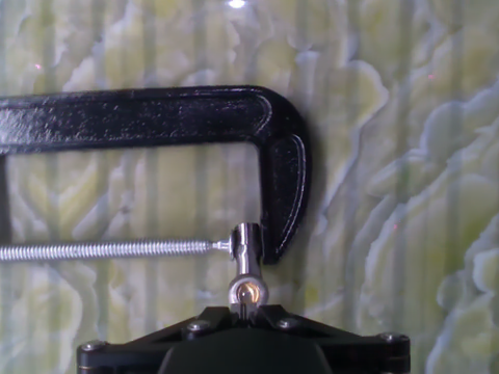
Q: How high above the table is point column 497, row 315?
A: 0 mm
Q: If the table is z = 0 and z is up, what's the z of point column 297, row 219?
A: 16 mm
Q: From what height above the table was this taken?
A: 372 mm
